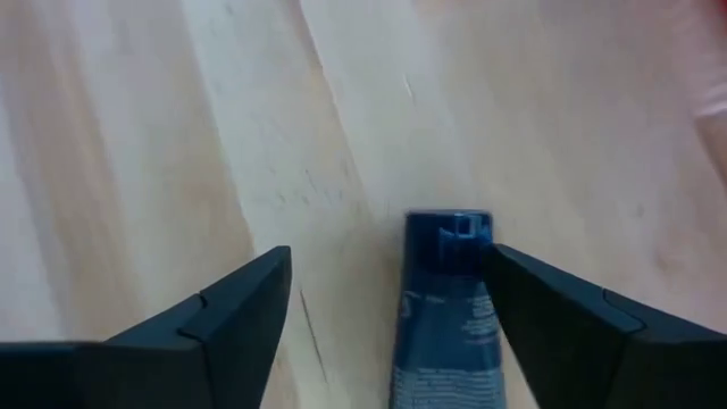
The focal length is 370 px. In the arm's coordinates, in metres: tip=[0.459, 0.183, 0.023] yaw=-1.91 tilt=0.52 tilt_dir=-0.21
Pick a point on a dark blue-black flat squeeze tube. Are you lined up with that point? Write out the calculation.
Dark blue-black flat squeeze tube: pixel (442, 307)
Going straight down, the gripper lands at: (397, 267)
Error right in the picture: about 0.014 m
Error up in the picture: about -0.012 m
Picture right, in the arm's axes = (cos(yaw), sin(yaw)) = (cos(-1.91), sin(-1.91)) = (-0.333, -0.943)
Picture up, in the arm's axes = (-sin(yaw), cos(yaw)) = (0.943, -0.333)
Move = error right * picture right + error up * picture up = 0.014 * (-0.333, -0.943) + (-0.012) * (0.943, -0.333) = (-0.016, -0.009) m
Goal = tip + move = (0.459, 0.183) + (-0.016, -0.009) = (0.443, 0.174) m
Distance to move = sqrt((-0.016)^2 + (-0.009)^2) = 0.018 m
Lined up (within 0.02 m)? 0.018 < 0.02, so yes
